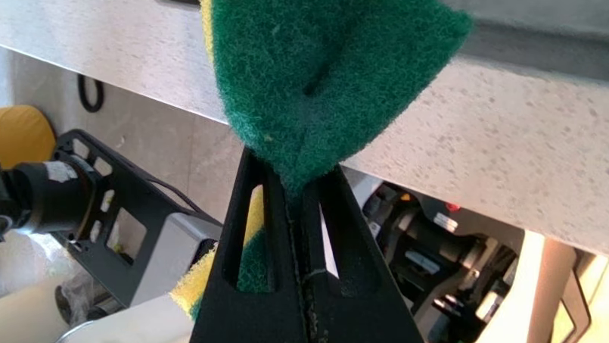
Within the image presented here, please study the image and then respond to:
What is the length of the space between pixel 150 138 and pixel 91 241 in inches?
51.67

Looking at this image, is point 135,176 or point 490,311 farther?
point 490,311

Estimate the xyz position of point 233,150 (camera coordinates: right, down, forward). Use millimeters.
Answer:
(-244, -71, 1620)

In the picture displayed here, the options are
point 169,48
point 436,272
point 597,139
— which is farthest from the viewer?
point 436,272

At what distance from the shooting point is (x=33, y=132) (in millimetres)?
2119

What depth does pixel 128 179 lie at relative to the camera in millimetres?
574

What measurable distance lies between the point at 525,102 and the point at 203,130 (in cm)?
144.5

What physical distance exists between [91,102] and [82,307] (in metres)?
0.852

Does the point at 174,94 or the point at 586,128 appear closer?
the point at 586,128

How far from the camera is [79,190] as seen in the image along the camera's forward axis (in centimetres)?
56.6

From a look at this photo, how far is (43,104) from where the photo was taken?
2.212 meters

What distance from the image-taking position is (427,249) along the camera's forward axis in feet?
3.591

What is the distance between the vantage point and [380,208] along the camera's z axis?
44.92 inches

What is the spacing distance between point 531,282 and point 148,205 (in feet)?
2.433

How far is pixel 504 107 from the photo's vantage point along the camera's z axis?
33.4 cm

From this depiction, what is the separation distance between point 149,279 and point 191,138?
1.227m

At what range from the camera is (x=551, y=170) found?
330 millimetres

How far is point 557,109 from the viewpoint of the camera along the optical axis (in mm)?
319

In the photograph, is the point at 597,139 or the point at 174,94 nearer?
the point at 597,139

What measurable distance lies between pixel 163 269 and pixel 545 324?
0.784 metres

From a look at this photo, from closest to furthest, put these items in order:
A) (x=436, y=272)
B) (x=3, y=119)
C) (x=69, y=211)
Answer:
1. (x=69, y=211)
2. (x=436, y=272)
3. (x=3, y=119)

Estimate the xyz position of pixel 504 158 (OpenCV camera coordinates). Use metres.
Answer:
(0.131, -0.009, 0.342)

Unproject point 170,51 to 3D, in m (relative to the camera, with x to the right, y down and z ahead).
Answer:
(-0.136, -0.121, 0.476)
